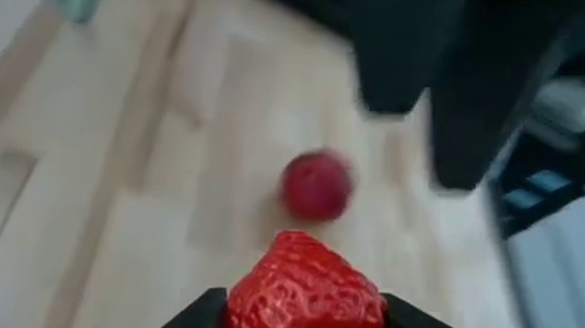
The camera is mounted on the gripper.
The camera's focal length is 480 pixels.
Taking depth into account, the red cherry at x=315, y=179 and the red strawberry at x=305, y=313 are 21 cm apart.
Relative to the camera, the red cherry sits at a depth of 29 cm.
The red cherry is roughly 4 cm across.
